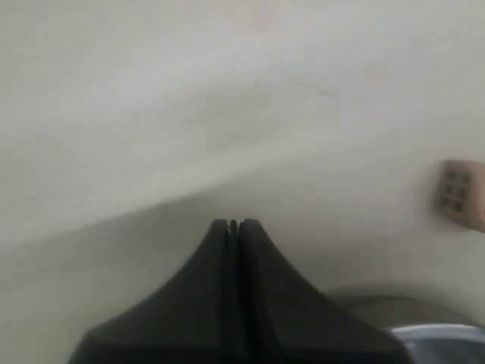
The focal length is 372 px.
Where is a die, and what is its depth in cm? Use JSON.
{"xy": [458, 193], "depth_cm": 17.4}
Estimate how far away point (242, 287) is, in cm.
9.8
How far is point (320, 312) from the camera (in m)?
0.066
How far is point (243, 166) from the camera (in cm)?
18.6
